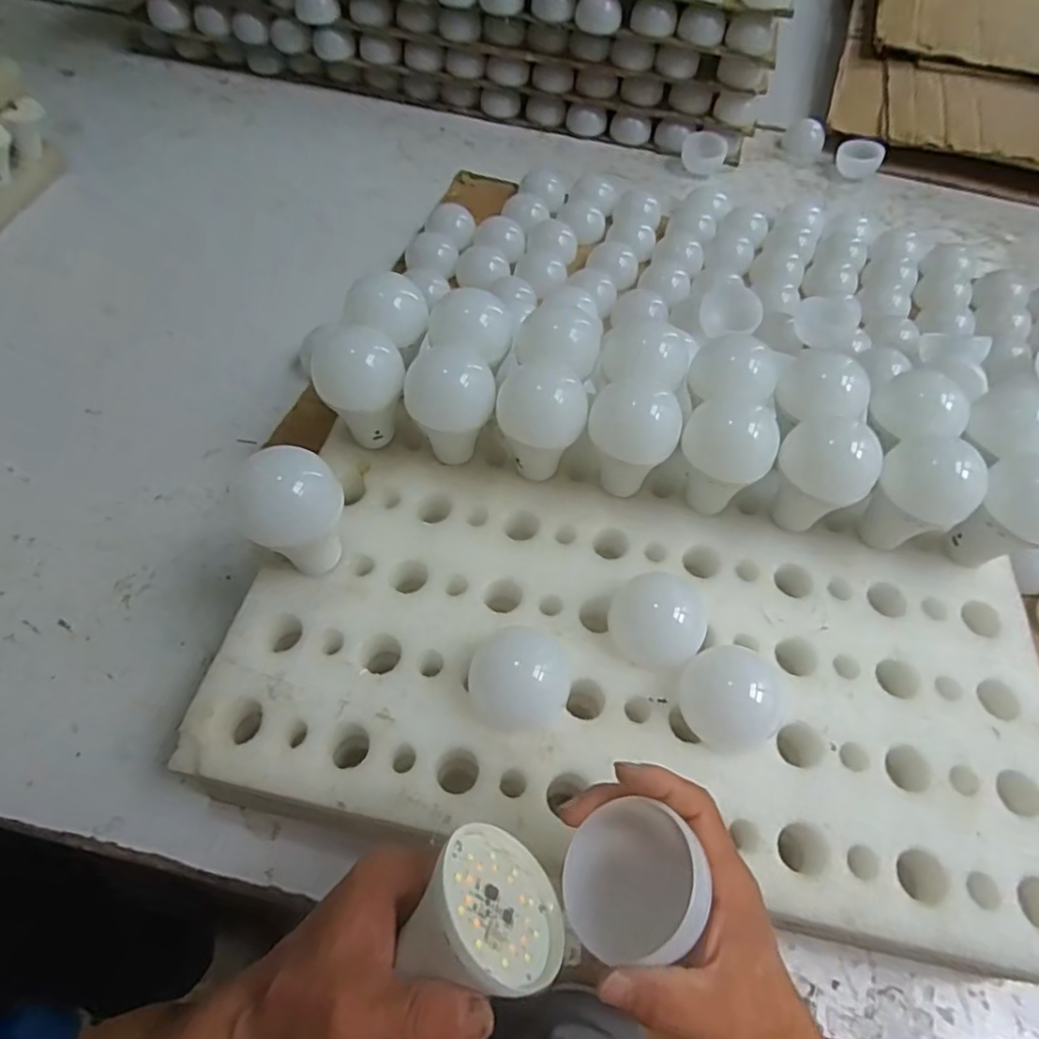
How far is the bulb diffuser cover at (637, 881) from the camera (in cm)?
28.6
